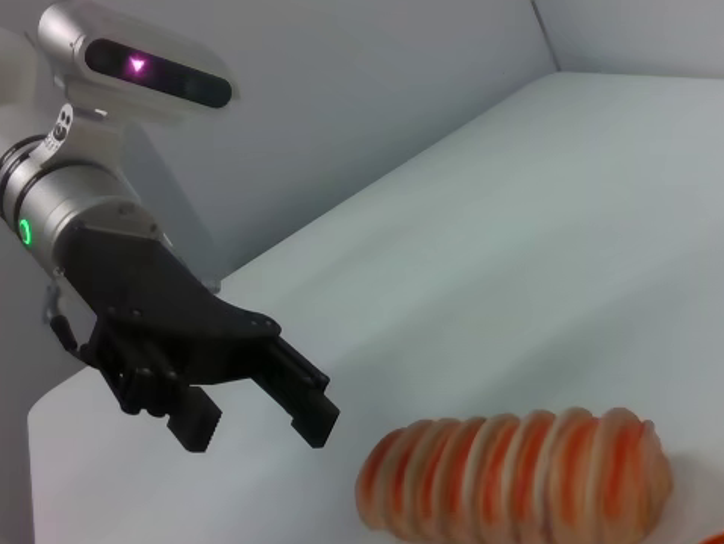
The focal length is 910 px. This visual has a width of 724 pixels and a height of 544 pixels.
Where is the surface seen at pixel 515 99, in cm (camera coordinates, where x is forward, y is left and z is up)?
(96.9, -16.3, 18.3)

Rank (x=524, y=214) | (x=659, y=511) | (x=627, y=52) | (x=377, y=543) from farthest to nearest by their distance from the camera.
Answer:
(x=627, y=52), (x=524, y=214), (x=377, y=543), (x=659, y=511)

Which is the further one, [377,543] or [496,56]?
[496,56]

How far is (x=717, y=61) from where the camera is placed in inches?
28.76

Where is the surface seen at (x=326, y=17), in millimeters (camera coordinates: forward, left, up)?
(930, 35, 254)

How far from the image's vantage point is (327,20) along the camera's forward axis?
931mm

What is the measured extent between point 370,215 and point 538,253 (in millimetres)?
273

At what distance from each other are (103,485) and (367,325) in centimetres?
21.1

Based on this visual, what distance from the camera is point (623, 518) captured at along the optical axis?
1.137 ft

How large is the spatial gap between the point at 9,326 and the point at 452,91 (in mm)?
652

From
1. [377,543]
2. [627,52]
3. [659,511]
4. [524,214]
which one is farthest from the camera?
[627,52]

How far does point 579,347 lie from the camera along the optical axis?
495 millimetres

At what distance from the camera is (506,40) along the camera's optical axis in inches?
39.16

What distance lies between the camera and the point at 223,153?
36.51 inches

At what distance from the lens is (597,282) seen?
1.790ft

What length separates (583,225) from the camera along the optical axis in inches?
24.50

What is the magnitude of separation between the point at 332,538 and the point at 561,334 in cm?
17.2

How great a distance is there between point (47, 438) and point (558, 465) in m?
0.53

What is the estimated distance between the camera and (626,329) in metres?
0.49

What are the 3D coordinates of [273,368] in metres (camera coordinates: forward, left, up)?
(0.423, 0.041, -0.045)

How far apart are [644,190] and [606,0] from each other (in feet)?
0.95

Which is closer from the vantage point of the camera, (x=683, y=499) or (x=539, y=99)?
(x=683, y=499)

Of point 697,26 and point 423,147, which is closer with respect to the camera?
point 697,26
